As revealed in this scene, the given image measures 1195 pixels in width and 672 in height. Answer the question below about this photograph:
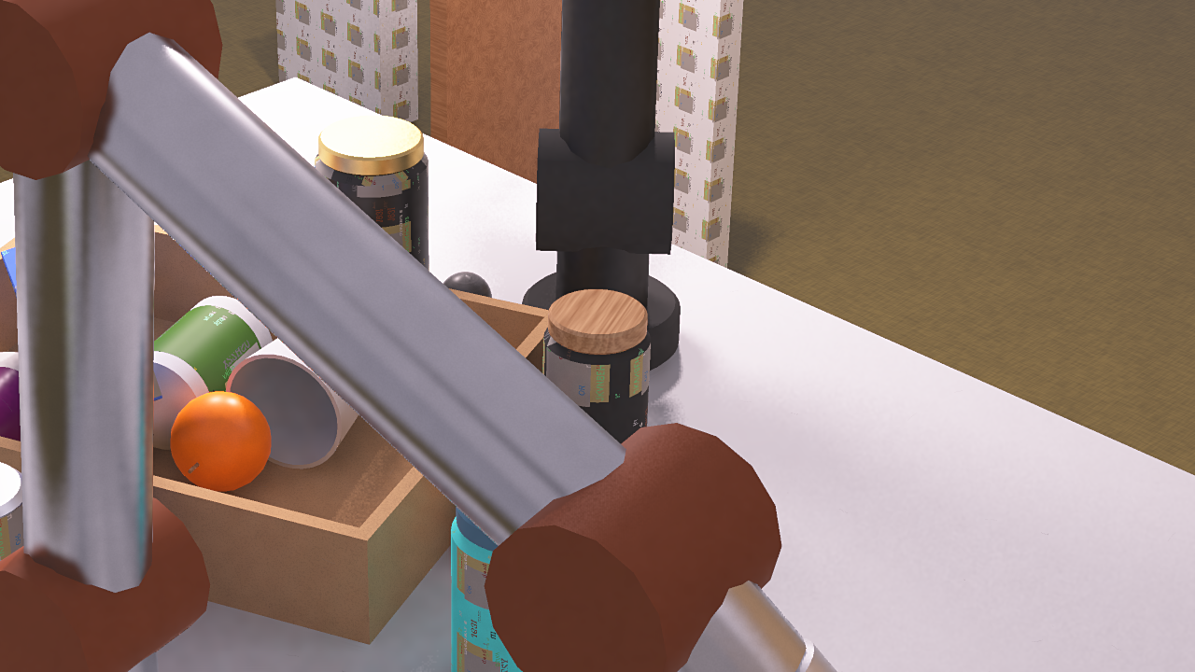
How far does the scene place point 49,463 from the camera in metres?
1.18

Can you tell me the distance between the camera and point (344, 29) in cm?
396.3

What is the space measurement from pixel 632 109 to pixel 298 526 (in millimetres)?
408

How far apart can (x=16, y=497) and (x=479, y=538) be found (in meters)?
0.26

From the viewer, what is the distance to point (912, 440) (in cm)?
166.2

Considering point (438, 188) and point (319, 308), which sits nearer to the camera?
point (319, 308)

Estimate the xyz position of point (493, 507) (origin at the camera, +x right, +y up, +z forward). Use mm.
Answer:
(-42, -69, 976)

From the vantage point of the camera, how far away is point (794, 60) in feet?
14.17

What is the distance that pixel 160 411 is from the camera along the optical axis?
1577 mm

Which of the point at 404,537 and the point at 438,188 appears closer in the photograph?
the point at 404,537

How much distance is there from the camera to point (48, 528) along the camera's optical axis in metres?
1.20

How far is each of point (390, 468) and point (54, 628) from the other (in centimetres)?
42.4

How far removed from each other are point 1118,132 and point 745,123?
0.63 m

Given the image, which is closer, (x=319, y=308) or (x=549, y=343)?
(x=319, y=308)

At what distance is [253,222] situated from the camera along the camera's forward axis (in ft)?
3.35

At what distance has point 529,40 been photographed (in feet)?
10.91

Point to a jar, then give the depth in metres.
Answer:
[601, 357], 1.554 metres

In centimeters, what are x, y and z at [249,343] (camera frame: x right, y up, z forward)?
(-23.7, -0.5, 164.7)
